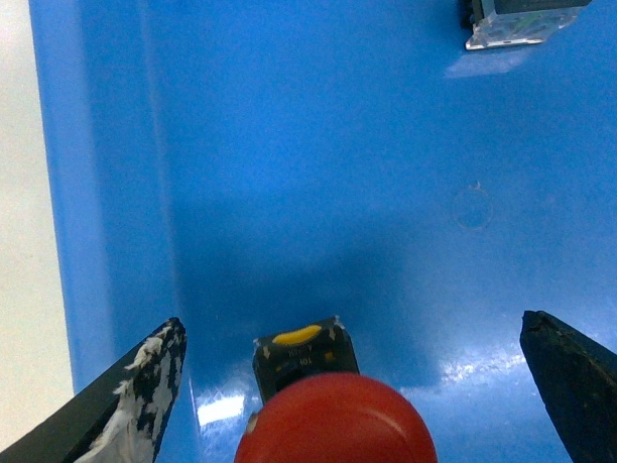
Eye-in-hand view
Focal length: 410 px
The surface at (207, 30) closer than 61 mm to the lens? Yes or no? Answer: No.
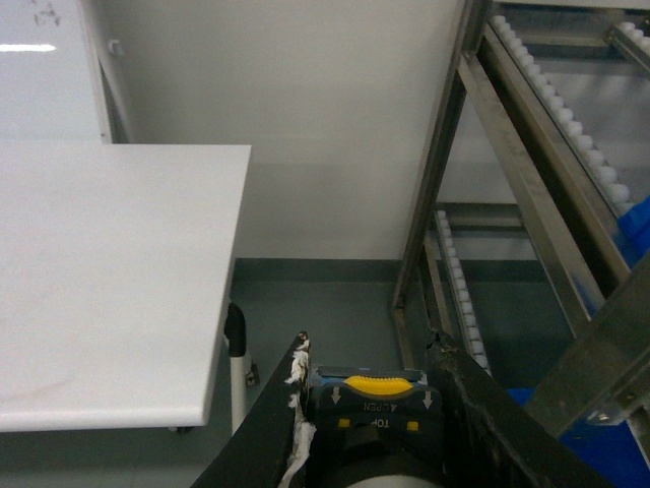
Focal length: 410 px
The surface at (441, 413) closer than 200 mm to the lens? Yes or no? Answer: Yes.
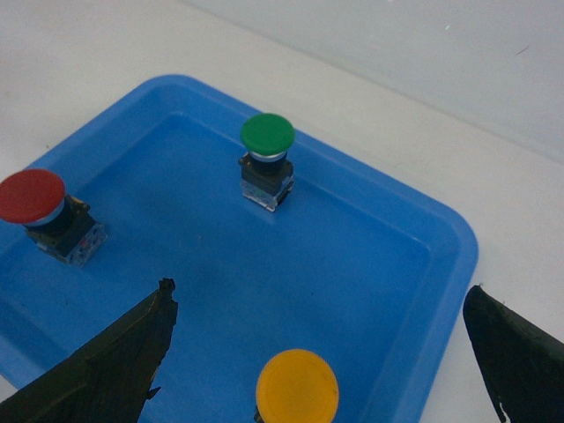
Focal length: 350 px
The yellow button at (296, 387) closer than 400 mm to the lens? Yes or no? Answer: Yes.
